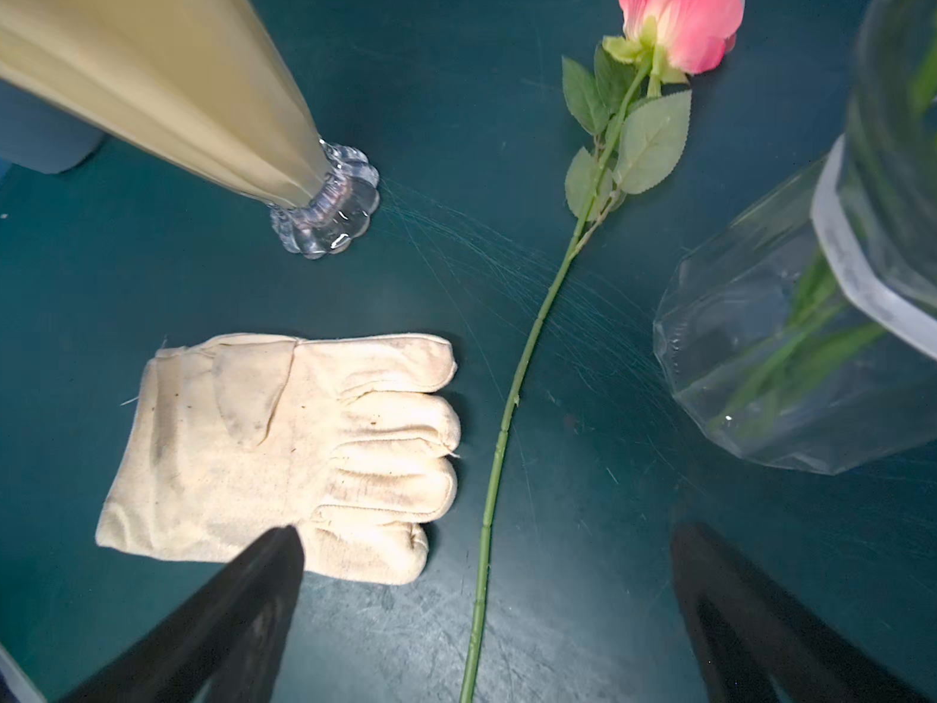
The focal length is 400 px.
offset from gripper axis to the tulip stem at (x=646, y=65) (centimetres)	right: 10.9; up: 11.4
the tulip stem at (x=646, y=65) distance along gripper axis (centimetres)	24.8
